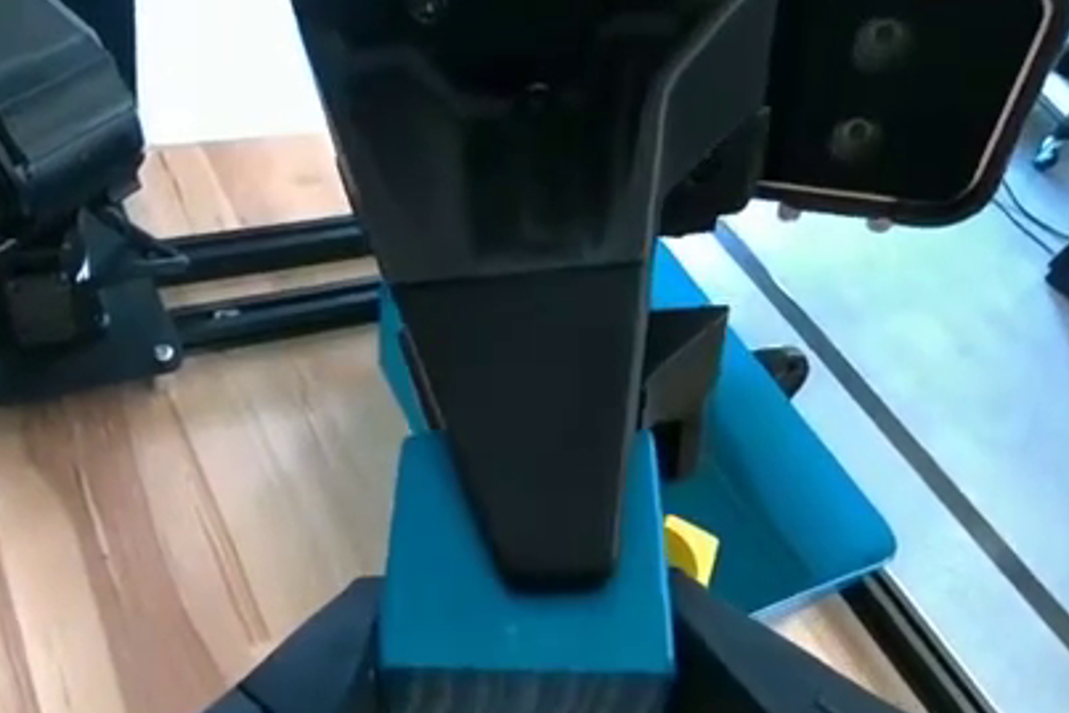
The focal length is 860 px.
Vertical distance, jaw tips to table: 28.0 cm
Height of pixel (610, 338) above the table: 31.5 cm
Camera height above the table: 37.4 cm
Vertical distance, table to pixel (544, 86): 32.3 cm
